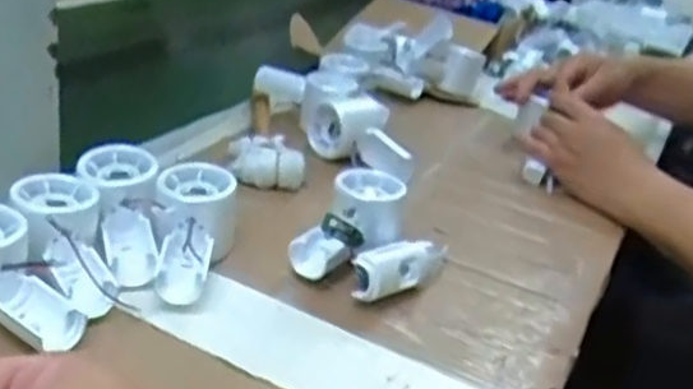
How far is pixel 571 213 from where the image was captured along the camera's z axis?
2.634 feet

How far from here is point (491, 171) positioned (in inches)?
33.82

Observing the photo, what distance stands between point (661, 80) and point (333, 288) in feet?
2.090

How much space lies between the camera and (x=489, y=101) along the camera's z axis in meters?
1.066

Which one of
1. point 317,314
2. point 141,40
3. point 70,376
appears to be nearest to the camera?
point 70,376

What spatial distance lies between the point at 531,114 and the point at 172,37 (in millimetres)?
762

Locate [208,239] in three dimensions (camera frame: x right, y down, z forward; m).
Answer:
(-0.099, 0.032, 0.575)

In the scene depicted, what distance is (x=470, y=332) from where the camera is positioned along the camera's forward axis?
579 mm

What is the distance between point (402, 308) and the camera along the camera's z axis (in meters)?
0.587

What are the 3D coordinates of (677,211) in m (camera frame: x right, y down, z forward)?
(0.291, 0.015, 0.706)

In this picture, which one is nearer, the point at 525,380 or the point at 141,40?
the point at 525,380

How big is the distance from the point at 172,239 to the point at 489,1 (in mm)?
916

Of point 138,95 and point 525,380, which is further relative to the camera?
point 138,95

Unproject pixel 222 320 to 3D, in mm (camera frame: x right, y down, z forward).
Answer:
(-84, 86, 545)

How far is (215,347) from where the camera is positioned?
1.716 ft

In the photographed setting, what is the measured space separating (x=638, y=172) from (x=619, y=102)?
9.80 inches

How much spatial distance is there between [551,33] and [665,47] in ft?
1.030

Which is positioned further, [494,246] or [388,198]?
[494,246]

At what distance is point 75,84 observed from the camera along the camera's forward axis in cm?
144.9

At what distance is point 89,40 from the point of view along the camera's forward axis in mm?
1417

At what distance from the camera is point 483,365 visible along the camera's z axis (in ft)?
1.781

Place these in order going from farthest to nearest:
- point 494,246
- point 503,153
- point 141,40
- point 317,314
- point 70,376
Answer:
1. point 141,40
2. point 503,153
3. point 494,246
4. point 317,314
5. point 70,376

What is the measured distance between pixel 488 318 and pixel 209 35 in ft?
3.254
